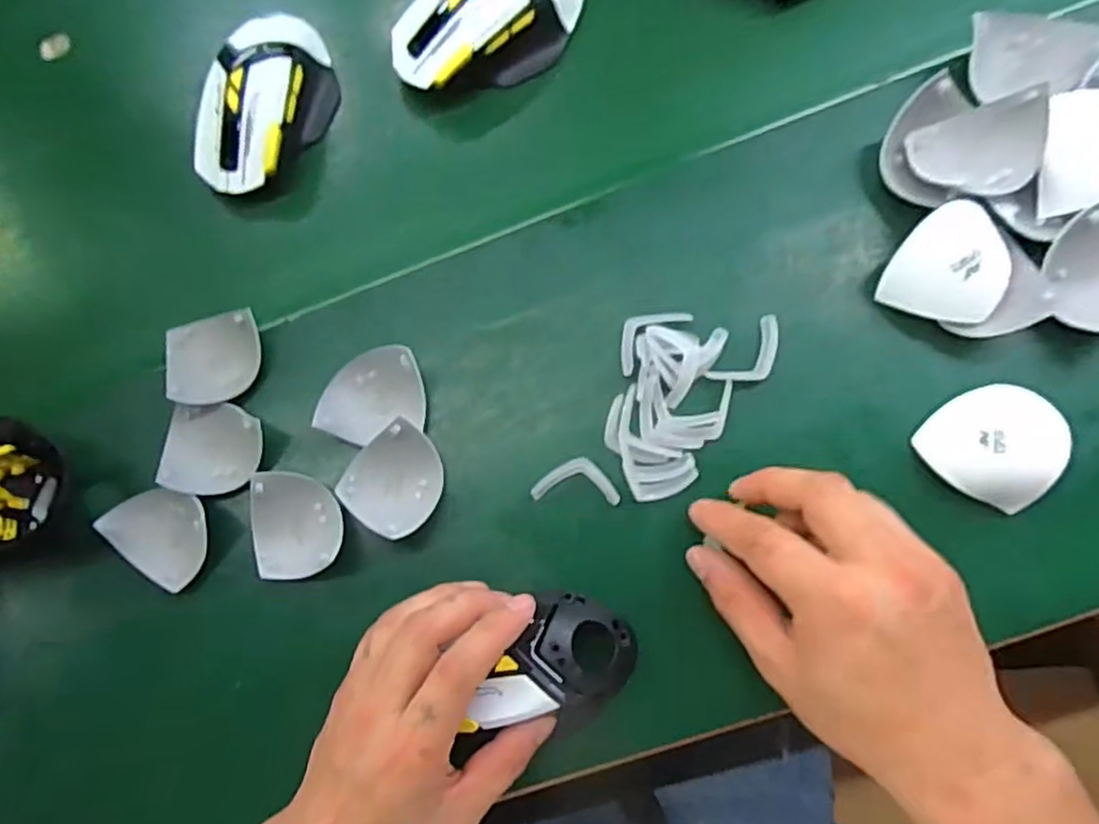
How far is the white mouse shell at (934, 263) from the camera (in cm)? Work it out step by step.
Edge pixels: (880, 276), (1012, 276)
True size ≈ 6.8 cm
Size in pixels = 1012 - 880 = 132 px
Focal length ≈ 680 px
Distance from the camera = focal length * true size / size in pixels = 680 * 6.8 / 132 = 35.0 cm
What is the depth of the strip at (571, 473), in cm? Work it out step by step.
Edge pixels: (530, 490), (621, 497)
True size ≈ 5.1 cm
Size in pixels = sqrt((621 - 530)^2 + (497 - 490)^2) = 91 px
Distance from the camera = focal length * true size / size in pixels = 680 * 5.1 / 91 = 38.1 cm
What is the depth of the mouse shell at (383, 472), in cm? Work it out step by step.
Edge pixels: (431, 440), (353, 518)
True size ≈ 6.2 cm
Size in pixels = sqrt((431 - 353)^2 + (518 - 440)^2) = 110 px
Distance from the camera = focal length * true size / size in pixels = 680 * 6.2 / 110 = 38.3 cm
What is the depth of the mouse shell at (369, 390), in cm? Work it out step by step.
Edge pixels: (313, 414), (427, 414)
True size ≈ 6.5 cm
Size in pixels = 427 - 313 = 114 px
Distance from the camera = focal length * true size / size in pixels = 680 * 6.5 / 114 = 38.8 cm
